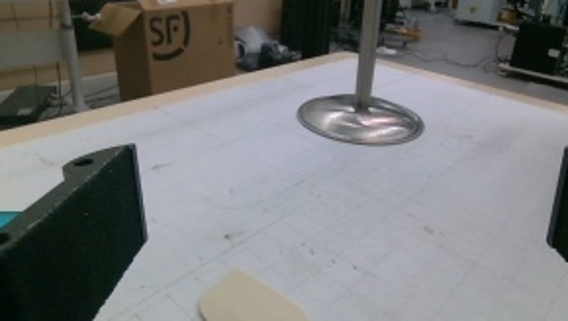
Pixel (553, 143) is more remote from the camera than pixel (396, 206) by 12.7 centimeters.
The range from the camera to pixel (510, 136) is 48.5 centimeters.
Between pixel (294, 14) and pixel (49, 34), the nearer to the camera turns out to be pixel (49, 34).
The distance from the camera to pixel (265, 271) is 27.0 centimeters.
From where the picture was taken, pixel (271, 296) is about 25.2 centimeters away.
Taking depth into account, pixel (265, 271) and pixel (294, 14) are 327.5 centimeters apart.
